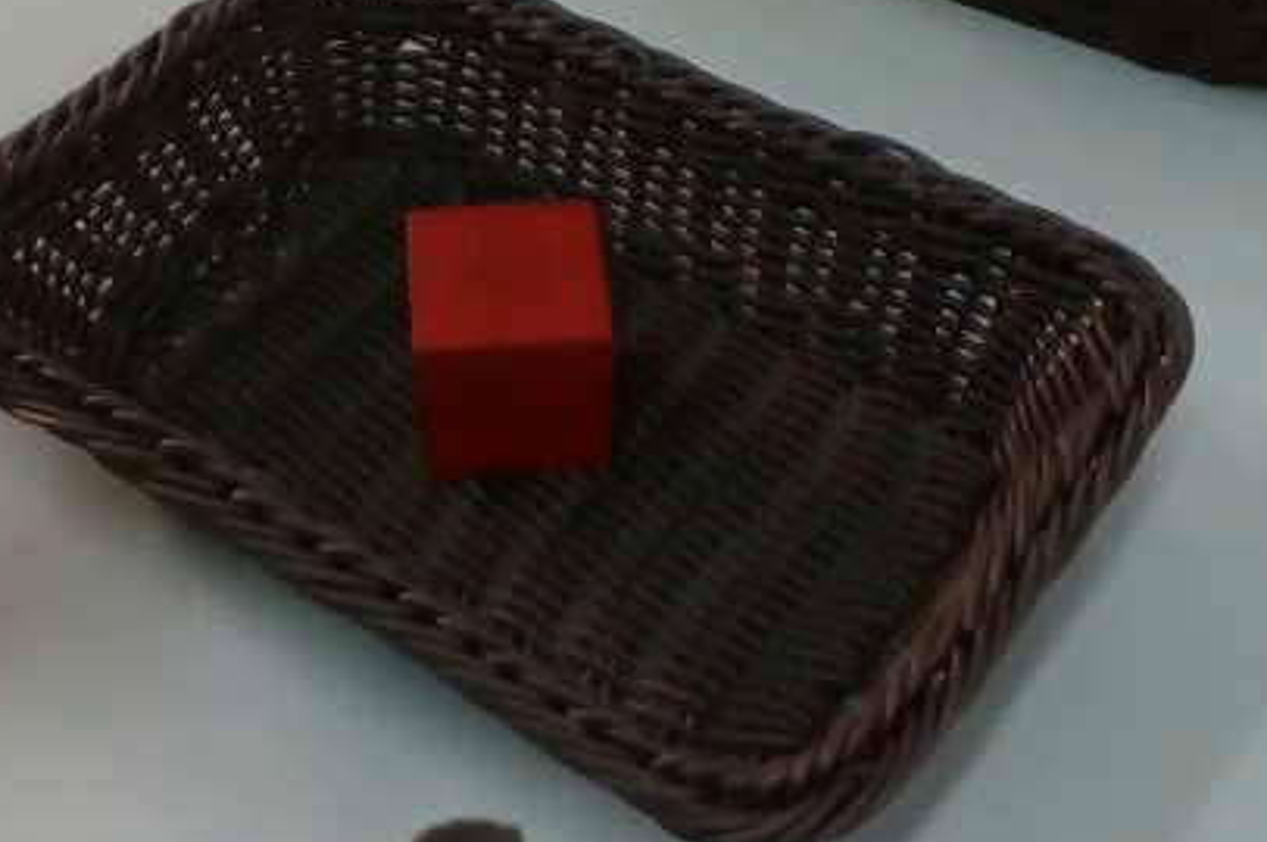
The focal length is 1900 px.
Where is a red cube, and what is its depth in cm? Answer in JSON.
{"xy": [510, 294], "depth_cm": 46.8}
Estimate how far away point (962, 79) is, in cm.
61.6
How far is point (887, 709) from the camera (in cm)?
38.5
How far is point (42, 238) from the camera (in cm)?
51.3
